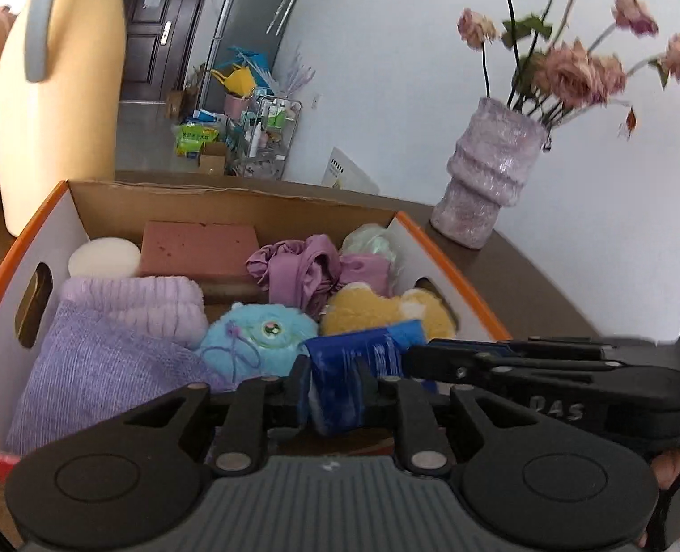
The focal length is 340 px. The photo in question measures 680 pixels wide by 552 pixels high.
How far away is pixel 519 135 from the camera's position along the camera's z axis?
1.350 feet

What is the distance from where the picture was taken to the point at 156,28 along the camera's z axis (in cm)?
278.7

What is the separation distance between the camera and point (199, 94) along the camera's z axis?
7.860 feet

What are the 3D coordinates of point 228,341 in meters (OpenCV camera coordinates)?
(-0.065, 0.038, 0.184)

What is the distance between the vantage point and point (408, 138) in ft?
3.273

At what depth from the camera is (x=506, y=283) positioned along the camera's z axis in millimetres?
480

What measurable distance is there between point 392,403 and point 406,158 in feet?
3.364

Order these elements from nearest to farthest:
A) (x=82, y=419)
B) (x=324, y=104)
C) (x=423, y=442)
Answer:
(x=423, y=442) → (x=82, y=419) → (x=324, y=104)

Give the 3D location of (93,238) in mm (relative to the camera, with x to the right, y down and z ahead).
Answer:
(-219, -34, 237)

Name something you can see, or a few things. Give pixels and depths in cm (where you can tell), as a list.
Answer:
- vase (487, 183): 46.4 cm
- blue tissue pack (363, 353)
- purple cloth (93, 363): 11.8 cm
- cardboard box (227, 197): 27.0 cm
- blue plush toy (258, 335): 19.2 cm

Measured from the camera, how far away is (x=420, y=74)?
934 millimetres

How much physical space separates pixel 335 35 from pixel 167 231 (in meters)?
1.733

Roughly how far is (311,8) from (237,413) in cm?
252.0

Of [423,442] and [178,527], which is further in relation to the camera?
[423,442]

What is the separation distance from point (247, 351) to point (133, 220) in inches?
6.53

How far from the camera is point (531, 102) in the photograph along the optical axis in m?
0.400

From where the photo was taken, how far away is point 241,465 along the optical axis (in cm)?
5.5
